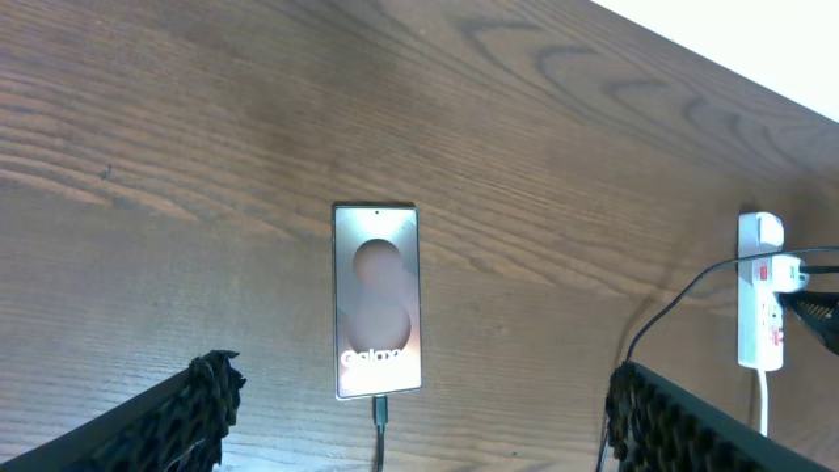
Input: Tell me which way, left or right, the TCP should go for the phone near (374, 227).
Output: Left for the phone near (374, 227).
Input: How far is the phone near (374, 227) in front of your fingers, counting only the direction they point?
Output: Still 10.6 in.
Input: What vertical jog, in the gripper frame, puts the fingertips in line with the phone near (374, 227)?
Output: Move the gripper 3.4 in down.
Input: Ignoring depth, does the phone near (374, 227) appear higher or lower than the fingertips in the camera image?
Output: In the camera image, the phone near (374, 227) appears higher than the fingertips.
